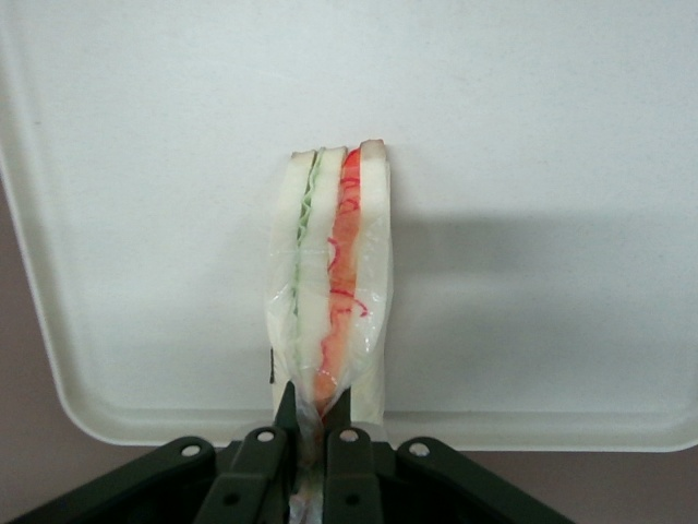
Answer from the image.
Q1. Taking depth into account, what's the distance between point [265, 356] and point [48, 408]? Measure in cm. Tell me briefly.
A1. A straight line from point [265, 356] to point [48, 408] would be 14.6 cm long.

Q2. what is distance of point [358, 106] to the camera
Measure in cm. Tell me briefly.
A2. Along the camera's viewing axis, point [358, 106] is 20.0 cm out.

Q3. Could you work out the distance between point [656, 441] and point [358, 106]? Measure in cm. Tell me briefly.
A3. The distance from point [656, 441] to point [358, 106] is 24.7 cm.

